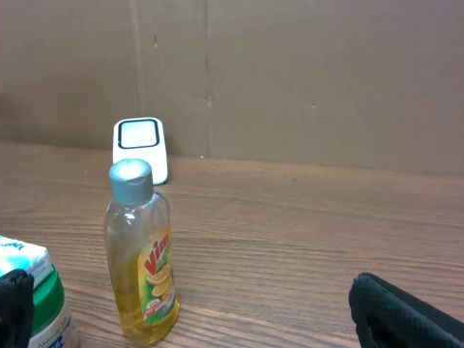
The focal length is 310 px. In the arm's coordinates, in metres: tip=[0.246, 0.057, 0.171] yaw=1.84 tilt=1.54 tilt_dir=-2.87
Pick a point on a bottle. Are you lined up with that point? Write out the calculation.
Bottle: pixel (138, 236)
Going straight down, the gripper lands: below the picture
Error right in the picture ≈ -0.049 m
Error up in the picture ≈ 0.118 m
Picture right, in the arm's axes = (cos(yaw), sin(yaw)) = (cos(1.84), sin(1.84)) = (-0.266, 0.964)
Picture up, in the arm's axes = (-sin(yaw), cos(yaw)) = (-0.964, -0.266)
Move = error right × picture right + error up × picture up = -0.049 × (-0.266, 0.964) + 0.118 × (-0.964, -0.266) = (-0.101, -0.079) m
Goal = tip + move = (0.246, 0.057) + (-0.101, -0.079) = (0.145, -0.022) m
Distance to move = √((-0.101)² + (-0.079)²) = 0.128 m
Lined up (within 0.02 m)? 0.128 ≥ 0.02, so no
